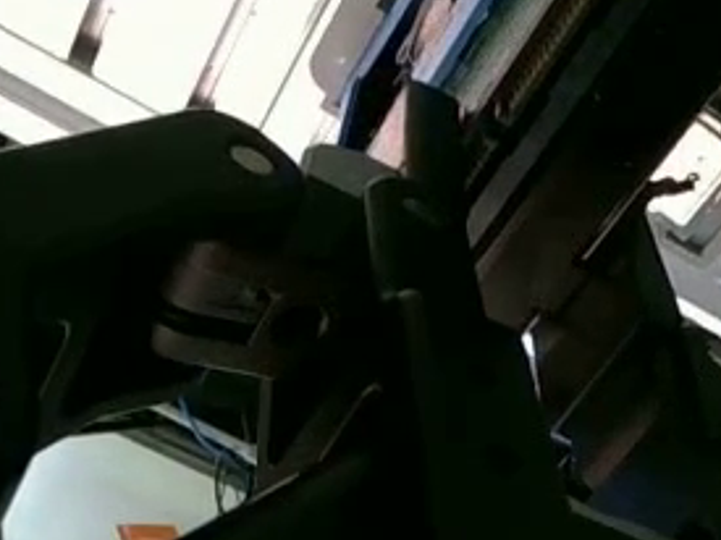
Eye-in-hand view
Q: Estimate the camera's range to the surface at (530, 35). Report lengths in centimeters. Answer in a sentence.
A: Measured from the camera, the surface at (530, 35) is 14.2 centimeters away.
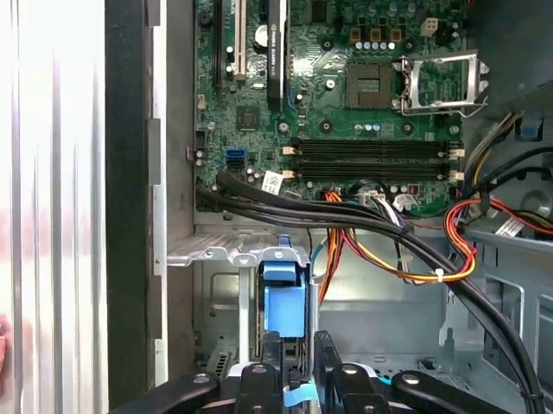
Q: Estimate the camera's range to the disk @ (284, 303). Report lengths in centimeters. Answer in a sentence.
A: Measured from the camera, the disk @ (284, 303) is 17.9 centimeters away.
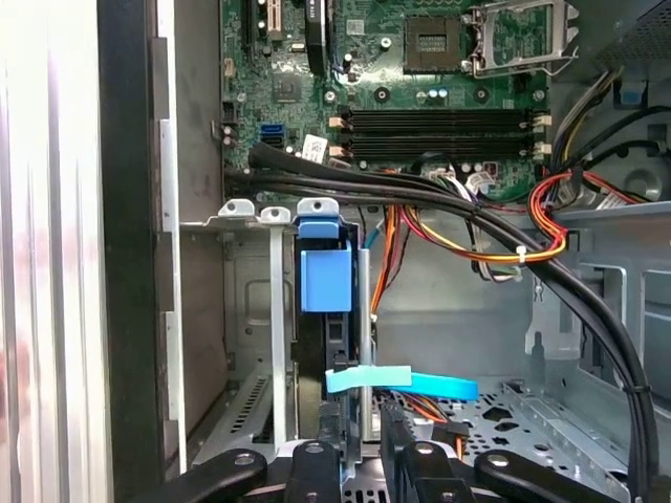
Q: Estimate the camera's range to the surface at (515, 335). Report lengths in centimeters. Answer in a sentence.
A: Measured from the camera, the surface at (515, 335) is 33.6 centimeters away.
